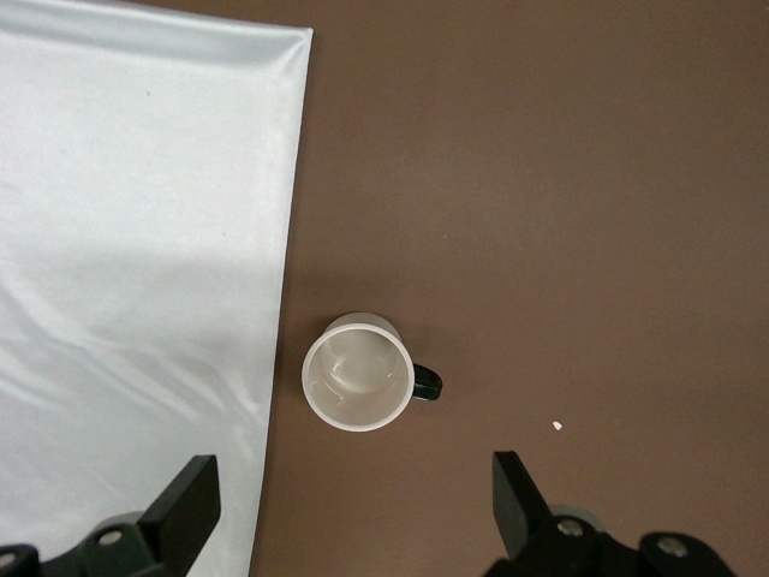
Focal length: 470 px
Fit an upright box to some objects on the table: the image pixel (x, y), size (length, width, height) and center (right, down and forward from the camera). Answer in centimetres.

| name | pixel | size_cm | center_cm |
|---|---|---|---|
| white mug | [359, 375] | [10.6, 10.1, 8.8] | [-1.9, 7.4, 43.6] |

